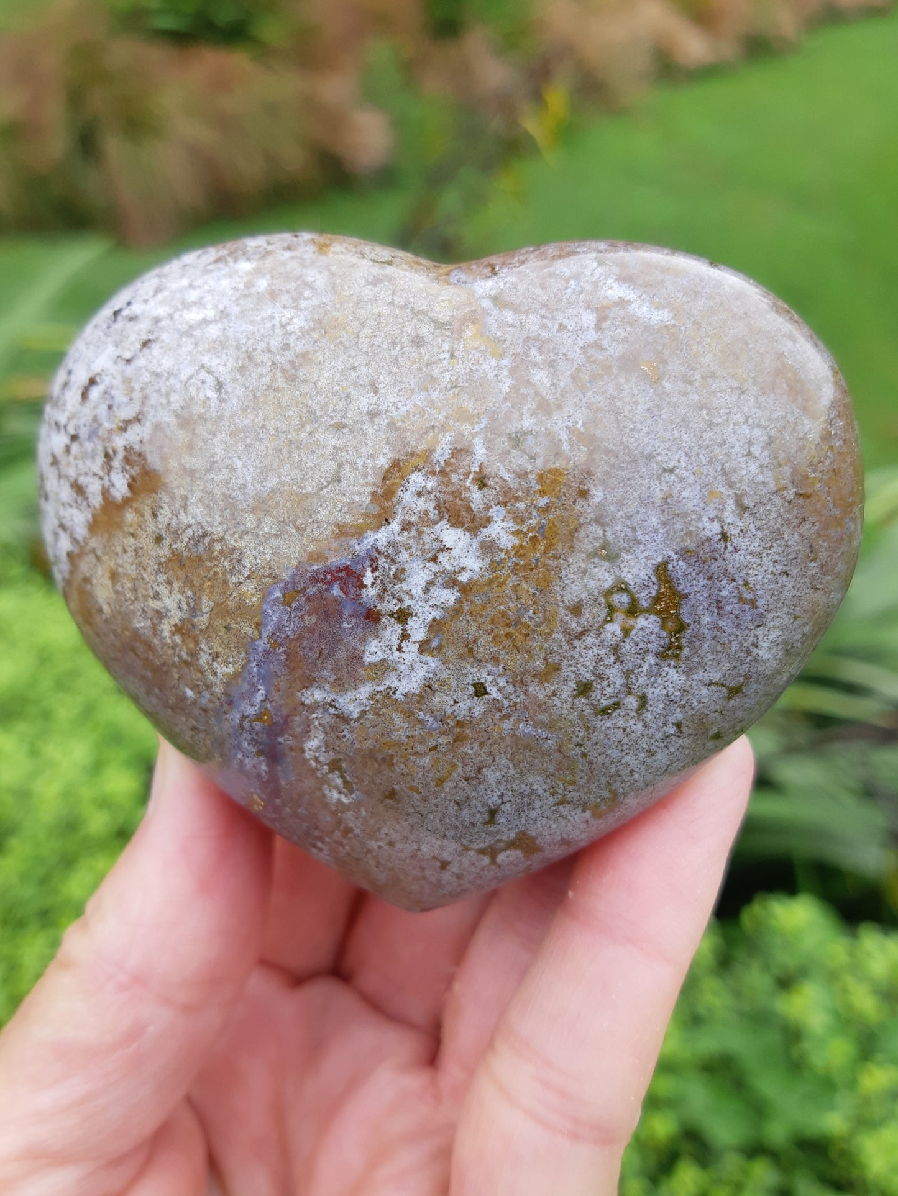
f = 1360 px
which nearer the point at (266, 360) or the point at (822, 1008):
the point at (266, 360)
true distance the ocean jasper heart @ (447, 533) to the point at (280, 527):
0.7 inches
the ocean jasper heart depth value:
6.1 inches
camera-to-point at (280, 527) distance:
6.1 inches
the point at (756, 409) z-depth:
6.2 inches
